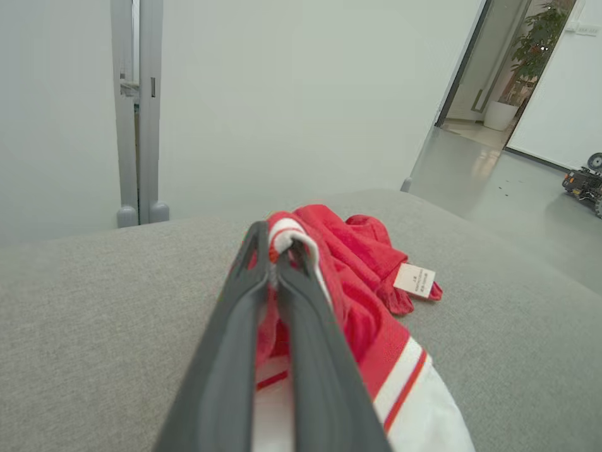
- So how far is the point at (x=78, y=215) from the point at (x=227, y=135) (metres)? Tell me briefly.
- Roughly 0.350 meters.
- Can you measure the point at (x=59, y=423) to the point at (x=540, y=121) (metres)? Tell me briefly.
- I'd say 4.459 meters.
- In the actual world, the point at (x=1, y=311) is how far from the point at (x=401, y=136) (metres)? Tell me briefly.
- roughly 1.094 meters
- The point at (x=540, y=121) or the point at (x=59, y=423): which one is farther away from the camera? Tell me briefly.
- The point at (x=540, y=121), it's more distant.
